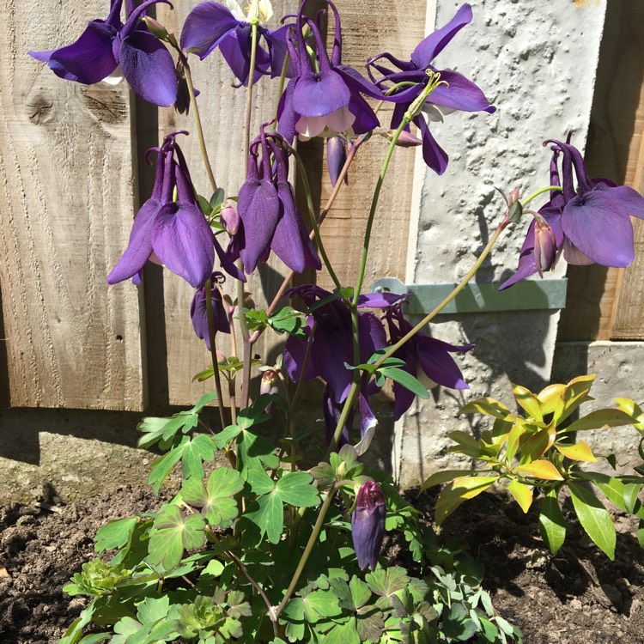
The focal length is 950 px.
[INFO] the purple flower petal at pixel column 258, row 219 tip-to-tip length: 3 cm
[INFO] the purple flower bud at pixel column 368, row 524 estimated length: 3 cm
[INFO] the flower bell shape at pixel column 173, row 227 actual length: 5 cm
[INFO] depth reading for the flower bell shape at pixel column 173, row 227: 33 cm
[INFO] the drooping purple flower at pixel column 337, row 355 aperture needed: 4 cm
